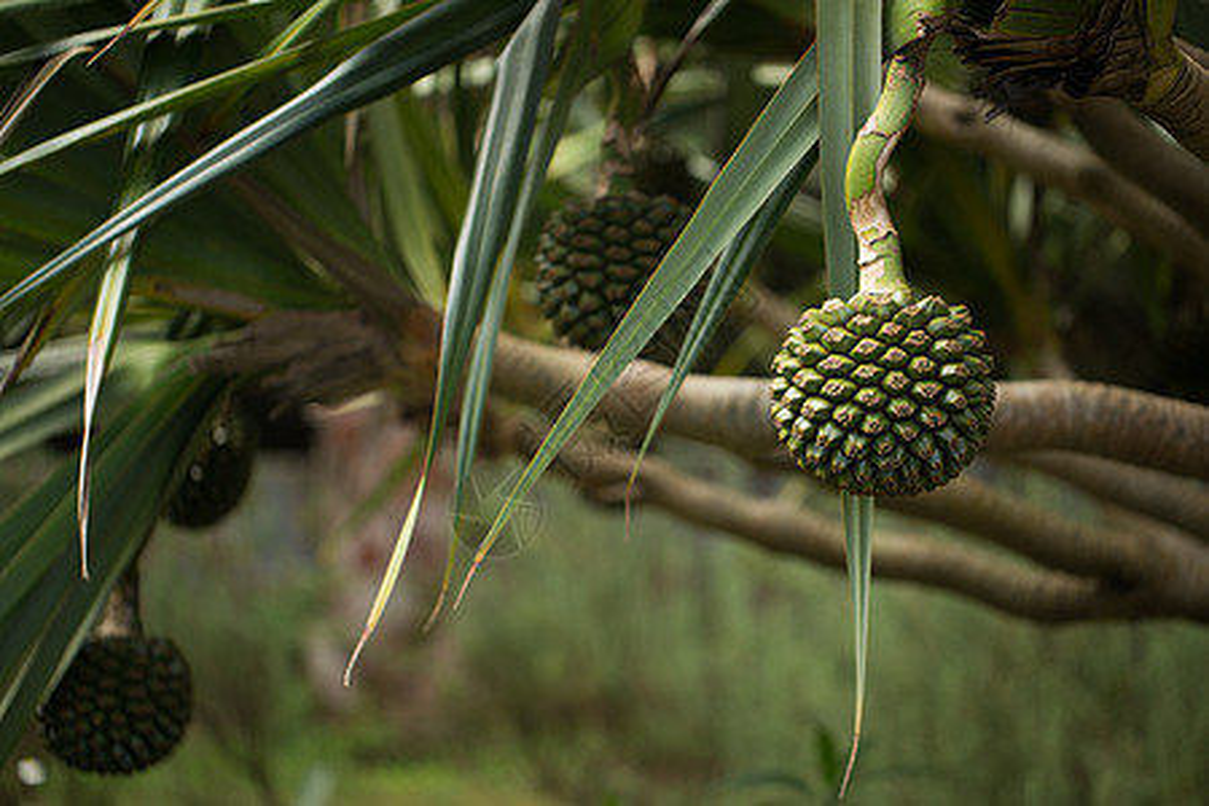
width across the green round fruit seen at (882, 393) (meters) ... 0.16
viewer distance to the green round fruit seen at (882, 393) (meters) ... 1.32
the green palm-like leaf seen at (689, 264) camera range (meters) ... 1.38
